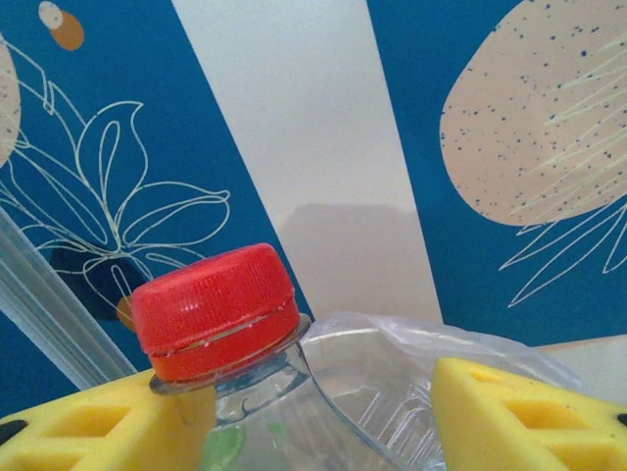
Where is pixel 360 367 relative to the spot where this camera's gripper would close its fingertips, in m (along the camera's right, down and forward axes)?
(0.026, 0.044, 0.136)

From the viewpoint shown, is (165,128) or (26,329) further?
(26,329)

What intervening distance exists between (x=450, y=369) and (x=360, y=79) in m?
0.232

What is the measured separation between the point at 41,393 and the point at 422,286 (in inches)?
15.92

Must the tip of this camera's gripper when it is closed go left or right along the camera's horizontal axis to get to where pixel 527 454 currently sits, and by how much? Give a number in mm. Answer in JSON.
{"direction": "right", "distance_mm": 29}

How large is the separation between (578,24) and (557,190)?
0.378ft

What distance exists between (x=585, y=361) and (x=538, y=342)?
0.055m

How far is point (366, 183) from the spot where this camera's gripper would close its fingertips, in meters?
0.234

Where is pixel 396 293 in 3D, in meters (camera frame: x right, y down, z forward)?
(0.078, 0.056, 0.366)

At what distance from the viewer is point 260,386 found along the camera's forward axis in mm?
73

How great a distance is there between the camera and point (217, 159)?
0.315m

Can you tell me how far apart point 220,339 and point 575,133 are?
11.86 inches

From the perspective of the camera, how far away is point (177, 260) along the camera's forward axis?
0.375 metres

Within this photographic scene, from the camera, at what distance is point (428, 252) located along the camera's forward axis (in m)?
0.338

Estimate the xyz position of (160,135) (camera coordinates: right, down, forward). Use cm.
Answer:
(-12.4, -8.0, 31.0)

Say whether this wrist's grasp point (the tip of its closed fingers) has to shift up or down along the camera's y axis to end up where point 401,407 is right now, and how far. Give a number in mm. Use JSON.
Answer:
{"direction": "down", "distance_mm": 70}

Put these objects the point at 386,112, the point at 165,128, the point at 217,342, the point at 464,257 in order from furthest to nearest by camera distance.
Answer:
the point at 464,257
the point at 165,128
the point at 386,112
the point at 217,342

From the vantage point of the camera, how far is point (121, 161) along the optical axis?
325 millimetres

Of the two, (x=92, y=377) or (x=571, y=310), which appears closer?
(x=571, y=310)

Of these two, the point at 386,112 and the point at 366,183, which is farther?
the point at 366,183

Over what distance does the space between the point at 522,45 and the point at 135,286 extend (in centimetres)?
39.7

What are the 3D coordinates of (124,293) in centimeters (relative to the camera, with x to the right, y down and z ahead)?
(-20.2, 6.3, 40.8)

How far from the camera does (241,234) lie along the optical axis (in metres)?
0.351

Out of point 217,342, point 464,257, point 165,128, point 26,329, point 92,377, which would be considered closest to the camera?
point 217,342

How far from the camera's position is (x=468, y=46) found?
0.826 ft

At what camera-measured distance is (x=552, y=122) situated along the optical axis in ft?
0.885

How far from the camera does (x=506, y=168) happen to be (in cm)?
29.1
